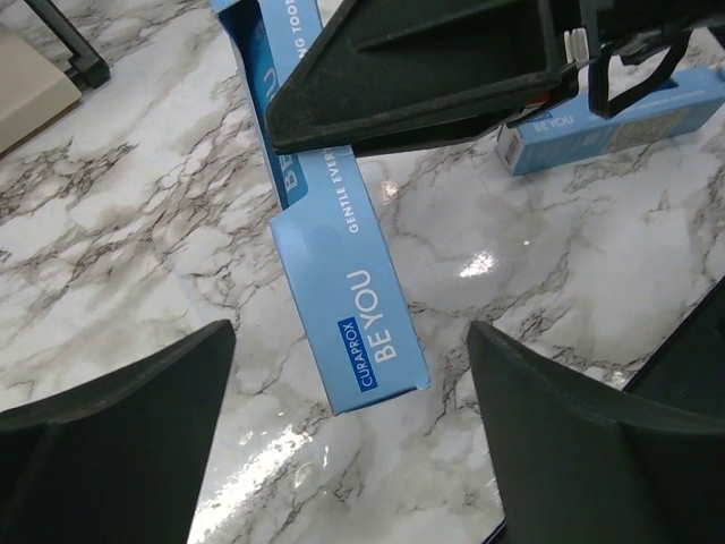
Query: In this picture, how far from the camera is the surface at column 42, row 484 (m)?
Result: ~0.065 m
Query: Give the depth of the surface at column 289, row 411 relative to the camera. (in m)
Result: ~0.271 m
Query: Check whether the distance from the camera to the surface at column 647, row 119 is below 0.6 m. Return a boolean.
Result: true
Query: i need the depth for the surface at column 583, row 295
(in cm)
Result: ~29.6 cm
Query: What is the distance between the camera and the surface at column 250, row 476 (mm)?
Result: ~257 mm
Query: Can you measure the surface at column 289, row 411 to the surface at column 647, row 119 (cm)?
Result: ~32.1 cm
